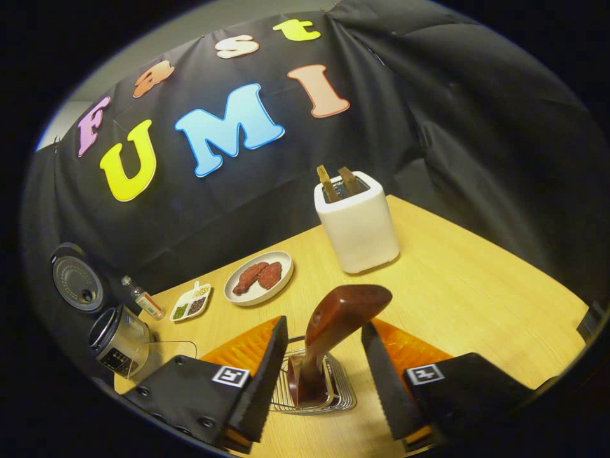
In this image, the depth of point (437,128) is roughly 53cm.
Of point (214,341) and point (382,180), the one nearer the lens is point (214,341).
Point (296,363) appears at a camera distance of 14cm.
The range from the camera to point (480,168) is 45cm.
The depth of point (371,383) is 16cm.
distance from point (365,247) to point (371,383) is roughly 24cm
By my estimate, point (365,247) is 32cm from the camera.
